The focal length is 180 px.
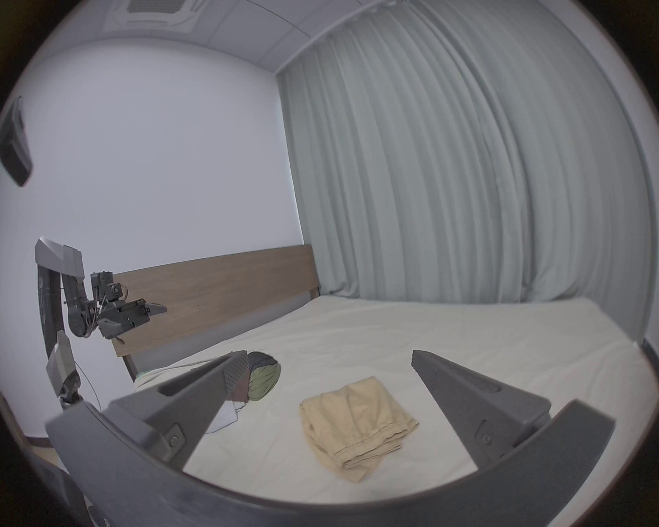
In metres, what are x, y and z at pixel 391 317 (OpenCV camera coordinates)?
(0.354, 0.301, 0.960)

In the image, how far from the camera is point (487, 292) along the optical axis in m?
0.84

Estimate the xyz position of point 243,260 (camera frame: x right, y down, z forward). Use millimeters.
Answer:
(-561, -23, 1099)

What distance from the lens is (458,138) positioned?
2.441 ft

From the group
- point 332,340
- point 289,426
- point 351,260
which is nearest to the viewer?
point 289,426

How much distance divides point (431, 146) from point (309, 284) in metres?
1.36

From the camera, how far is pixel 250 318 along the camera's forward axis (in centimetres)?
108.5

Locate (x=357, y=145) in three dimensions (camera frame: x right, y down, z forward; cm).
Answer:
(20.6, -86.5, 114.3)

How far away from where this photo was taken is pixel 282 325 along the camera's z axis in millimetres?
1043

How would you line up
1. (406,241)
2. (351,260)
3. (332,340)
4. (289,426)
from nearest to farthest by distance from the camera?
(289,426), (332,340), (406,241), (351,260)

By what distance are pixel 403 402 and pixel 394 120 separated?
143.6cm

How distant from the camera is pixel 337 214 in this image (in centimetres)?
136.8

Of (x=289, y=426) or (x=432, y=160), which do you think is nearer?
(x=289, y=426)

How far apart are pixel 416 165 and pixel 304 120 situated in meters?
1.10

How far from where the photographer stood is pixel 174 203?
2.689 ft

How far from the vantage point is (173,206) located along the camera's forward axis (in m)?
0.81

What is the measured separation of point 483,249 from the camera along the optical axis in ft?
2.72

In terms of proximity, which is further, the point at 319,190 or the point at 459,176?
the point at 319,190

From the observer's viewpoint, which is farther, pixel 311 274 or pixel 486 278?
pixel 311 274

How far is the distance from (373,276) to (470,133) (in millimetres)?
1151

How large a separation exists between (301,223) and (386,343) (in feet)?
3.94

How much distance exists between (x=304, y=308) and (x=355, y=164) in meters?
1.12

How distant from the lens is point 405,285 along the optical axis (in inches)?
46.14
